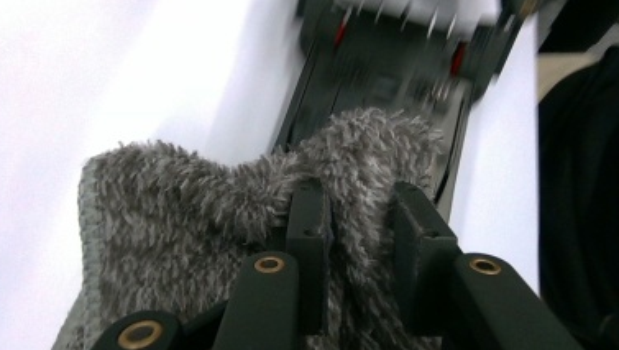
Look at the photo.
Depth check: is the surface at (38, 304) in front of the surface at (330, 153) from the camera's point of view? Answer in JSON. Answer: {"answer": false}
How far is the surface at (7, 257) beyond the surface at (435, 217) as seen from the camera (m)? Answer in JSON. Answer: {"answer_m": 0.063}
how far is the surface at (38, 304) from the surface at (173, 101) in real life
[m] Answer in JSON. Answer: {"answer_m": 0.097}
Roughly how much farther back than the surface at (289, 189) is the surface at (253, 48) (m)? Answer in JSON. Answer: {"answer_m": 0.082}
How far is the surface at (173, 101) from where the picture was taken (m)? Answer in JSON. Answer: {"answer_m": 0.168}
